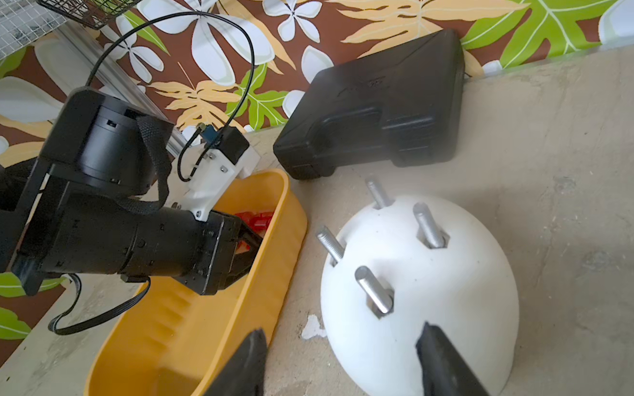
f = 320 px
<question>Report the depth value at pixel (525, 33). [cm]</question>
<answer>37.7 cm</answer>
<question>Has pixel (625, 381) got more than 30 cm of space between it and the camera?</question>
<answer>No</answer>
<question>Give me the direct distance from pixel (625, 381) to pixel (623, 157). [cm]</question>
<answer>16.5 cm</answer>
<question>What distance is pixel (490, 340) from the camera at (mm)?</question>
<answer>159 mm</answer>
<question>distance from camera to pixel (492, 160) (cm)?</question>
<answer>31.3 cm</answer>
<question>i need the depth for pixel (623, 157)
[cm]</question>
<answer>24.8 cm</answer>
